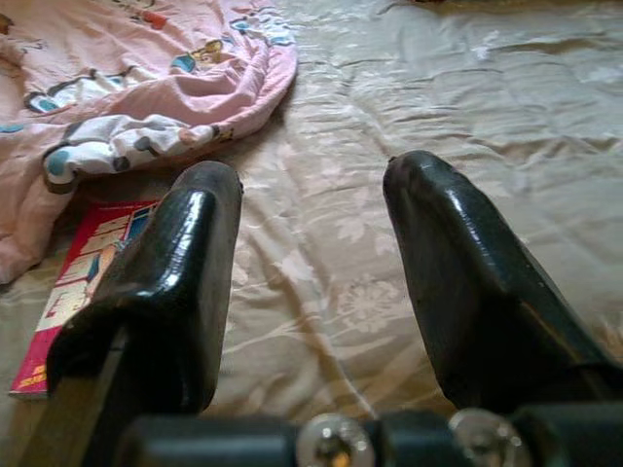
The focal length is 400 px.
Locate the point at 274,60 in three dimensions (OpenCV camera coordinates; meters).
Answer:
(-0.059, -0.296, 0.688)

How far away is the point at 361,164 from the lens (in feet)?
1.68

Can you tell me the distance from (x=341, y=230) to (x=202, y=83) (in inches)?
12.33

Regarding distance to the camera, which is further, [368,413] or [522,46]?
[522,46]

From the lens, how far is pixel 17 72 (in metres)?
0.62

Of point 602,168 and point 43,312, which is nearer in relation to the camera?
point 43,312

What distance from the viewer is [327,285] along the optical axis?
0.38m

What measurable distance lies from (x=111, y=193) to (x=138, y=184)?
31 mm

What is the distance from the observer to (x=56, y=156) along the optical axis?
38.0cm

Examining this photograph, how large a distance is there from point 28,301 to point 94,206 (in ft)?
0.38

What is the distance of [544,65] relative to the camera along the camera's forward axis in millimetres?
726

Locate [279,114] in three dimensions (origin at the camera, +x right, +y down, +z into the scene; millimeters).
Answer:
(-43, -174, 597)

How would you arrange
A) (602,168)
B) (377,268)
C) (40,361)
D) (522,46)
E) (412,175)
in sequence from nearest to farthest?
(412,175)
(40,361)
(377,268)
(602,168)
(522,46)

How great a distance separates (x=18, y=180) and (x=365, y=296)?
0.36 m

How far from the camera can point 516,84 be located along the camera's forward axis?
0.68 meters

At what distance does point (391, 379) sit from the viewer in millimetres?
329

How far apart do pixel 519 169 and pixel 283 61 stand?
0.42 metres

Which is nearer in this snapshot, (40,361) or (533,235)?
(40,361)

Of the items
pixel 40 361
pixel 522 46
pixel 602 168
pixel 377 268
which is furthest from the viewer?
pixel 522 46

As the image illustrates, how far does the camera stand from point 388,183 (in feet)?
0.31

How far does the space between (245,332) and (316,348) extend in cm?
6.4

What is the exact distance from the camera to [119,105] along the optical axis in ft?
1.65

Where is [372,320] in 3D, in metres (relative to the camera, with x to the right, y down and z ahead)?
(0.058, 0.083, 0.351)
